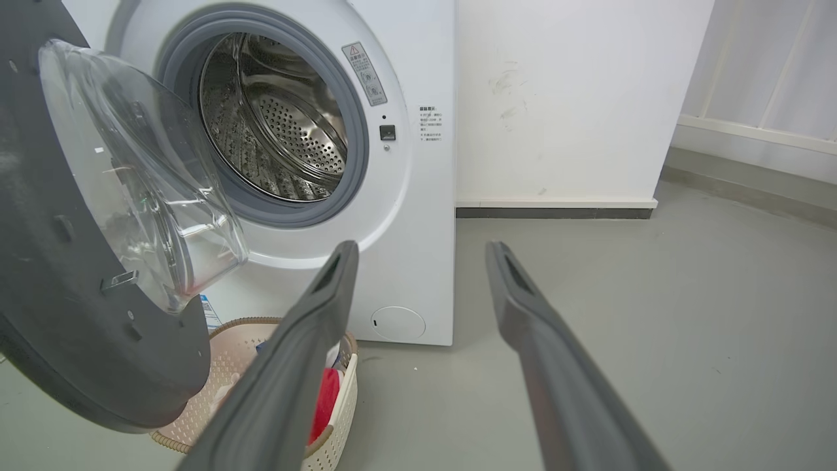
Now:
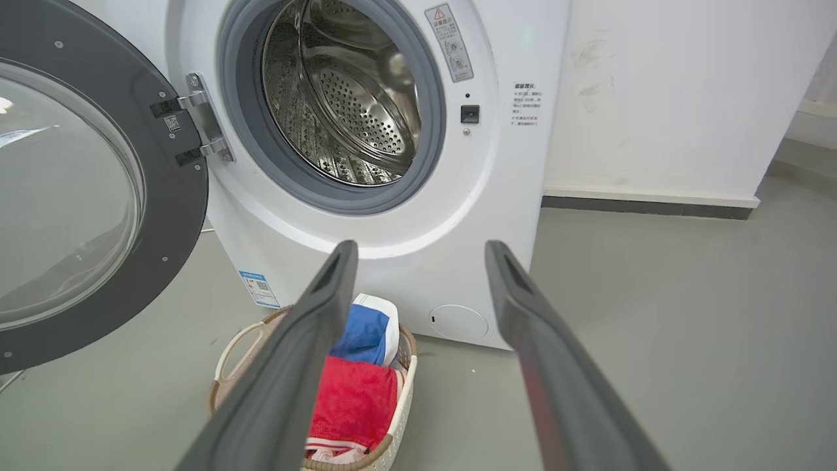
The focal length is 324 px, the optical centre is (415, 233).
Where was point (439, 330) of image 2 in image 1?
[381, 333]
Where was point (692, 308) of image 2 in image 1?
[604, 296]
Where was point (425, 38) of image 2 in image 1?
[344, 70]
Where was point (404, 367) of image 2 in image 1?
[345, 367]
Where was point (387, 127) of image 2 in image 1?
[327, 148]
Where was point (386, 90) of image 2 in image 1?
[323, 115]
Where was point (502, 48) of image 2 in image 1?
[406, 78]
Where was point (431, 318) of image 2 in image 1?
[373, 321]
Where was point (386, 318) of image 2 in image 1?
hidden
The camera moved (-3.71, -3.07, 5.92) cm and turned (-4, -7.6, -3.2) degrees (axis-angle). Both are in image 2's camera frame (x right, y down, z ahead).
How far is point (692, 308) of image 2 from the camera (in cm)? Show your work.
Match in image 1: (604, 296)
Lens distortion: too large to triangulate
Depth by eye ≈ 70.2 cm
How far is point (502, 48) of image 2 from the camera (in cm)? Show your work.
Match in image 1: (406, 78)
Lens distortion: small
Corrected for the turn = (406, 78) rotated by (4, 7.6, 3.2) degrees = (459, 49)
Shift in x = 459 − 502 = -43 px
Pixels from centre = 459 − 415 = 44 px
Depth = (focal length × move right − pixels from centre × move ahead) ÷ shift = (324 × (-3.71) − 44 × 5.92) ÷ (-43) = (-1202.04 − 260.48) ÷ (-43) = -1462.52 ÷ (-43) = 34.0 cm
